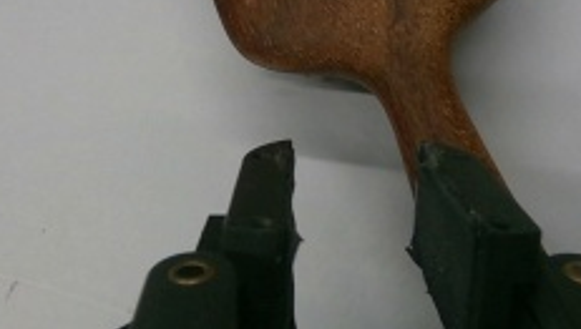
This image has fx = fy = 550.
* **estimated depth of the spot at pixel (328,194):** 5.9 inches
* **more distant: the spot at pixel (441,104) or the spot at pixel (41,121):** The spot at pixel (41,121)
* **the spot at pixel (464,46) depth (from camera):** 6.1 inches
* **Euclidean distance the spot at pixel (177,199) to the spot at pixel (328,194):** 1.8 inches
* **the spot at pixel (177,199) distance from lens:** 6.4 inches
